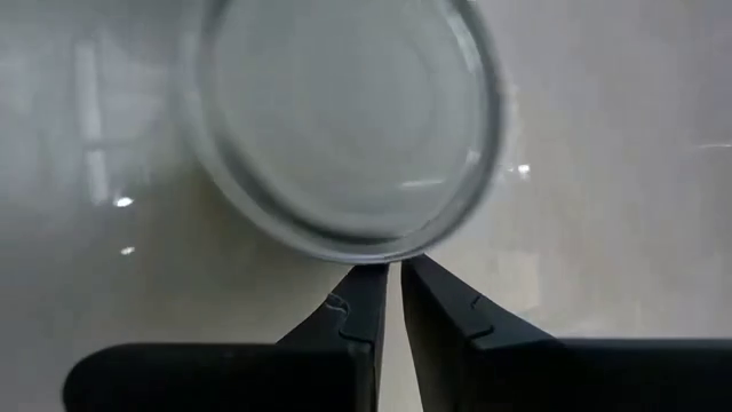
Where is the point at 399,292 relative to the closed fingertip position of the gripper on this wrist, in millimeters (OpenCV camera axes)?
(2, 12, 20)

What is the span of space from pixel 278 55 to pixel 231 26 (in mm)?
11

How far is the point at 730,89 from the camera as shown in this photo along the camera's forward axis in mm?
244

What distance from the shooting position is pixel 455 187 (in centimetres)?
8.8

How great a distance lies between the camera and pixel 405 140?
8.5cm

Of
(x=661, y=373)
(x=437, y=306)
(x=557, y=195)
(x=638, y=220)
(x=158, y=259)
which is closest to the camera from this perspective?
(x=661, y=373)

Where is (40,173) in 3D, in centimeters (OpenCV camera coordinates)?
(-7.7, -0.8, 8.8)

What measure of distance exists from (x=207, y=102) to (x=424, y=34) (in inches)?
2.05

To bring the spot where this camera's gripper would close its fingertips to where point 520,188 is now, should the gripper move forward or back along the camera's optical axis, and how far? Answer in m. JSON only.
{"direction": "forward", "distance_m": 0.047}

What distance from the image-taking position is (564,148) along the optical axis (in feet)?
0.56

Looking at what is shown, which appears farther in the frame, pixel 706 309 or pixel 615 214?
pixel 706 309

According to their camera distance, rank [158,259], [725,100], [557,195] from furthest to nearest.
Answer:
[725,100] > [557,195] > [158,259]

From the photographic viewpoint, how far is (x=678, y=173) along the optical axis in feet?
0.69

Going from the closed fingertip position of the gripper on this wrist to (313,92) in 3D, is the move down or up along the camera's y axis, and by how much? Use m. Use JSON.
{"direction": "up", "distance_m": 0.043}

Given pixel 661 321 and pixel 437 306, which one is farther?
pixel 661 321

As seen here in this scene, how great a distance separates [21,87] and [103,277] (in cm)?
4.9

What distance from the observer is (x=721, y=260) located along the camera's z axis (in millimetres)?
223

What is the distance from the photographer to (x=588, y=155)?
0.580 feet

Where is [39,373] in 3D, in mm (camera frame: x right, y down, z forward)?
(-75, 39, 85)

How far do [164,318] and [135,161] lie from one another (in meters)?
0.04

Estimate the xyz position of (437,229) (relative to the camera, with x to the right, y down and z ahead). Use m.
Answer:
(0.017, 0.006, 0.086)

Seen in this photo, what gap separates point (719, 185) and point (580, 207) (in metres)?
0.14

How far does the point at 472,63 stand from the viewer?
9.3cm

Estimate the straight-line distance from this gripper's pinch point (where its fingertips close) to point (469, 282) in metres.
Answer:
0.04

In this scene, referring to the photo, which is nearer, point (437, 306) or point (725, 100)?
point (437, 306)

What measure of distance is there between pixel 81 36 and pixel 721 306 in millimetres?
328

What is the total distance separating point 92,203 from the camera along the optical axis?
0.301 ft
